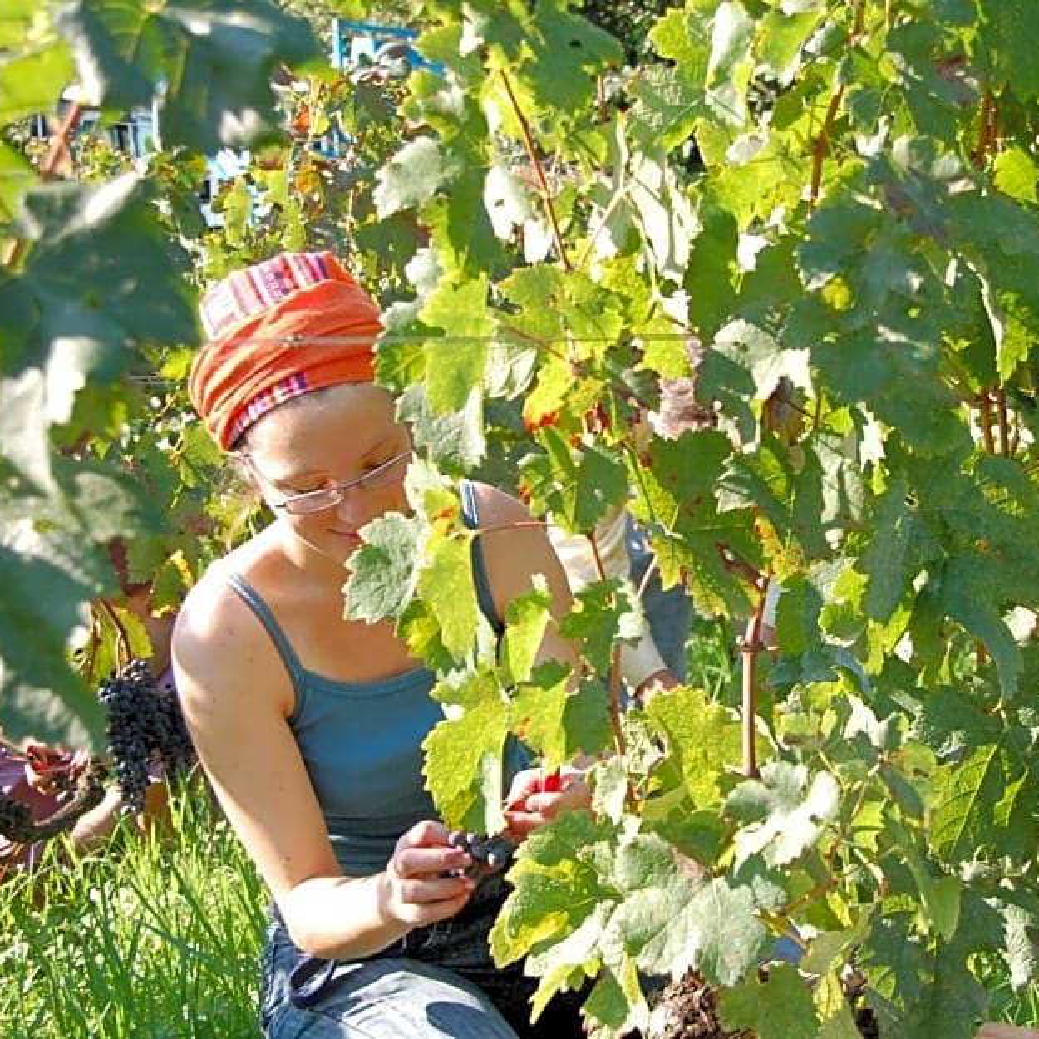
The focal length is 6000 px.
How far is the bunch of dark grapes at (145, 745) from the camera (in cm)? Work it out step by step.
Edges: (105, 679), (142, 810)
True size ≈ 11.8 cm
Apparent size = √((142 − 105)² + (810 − 679)²) = 136 px
Distance from the camera = focal length × true size ÷ apparent size = 6000 × 11.8 ÷ 136 = 520.6 cm
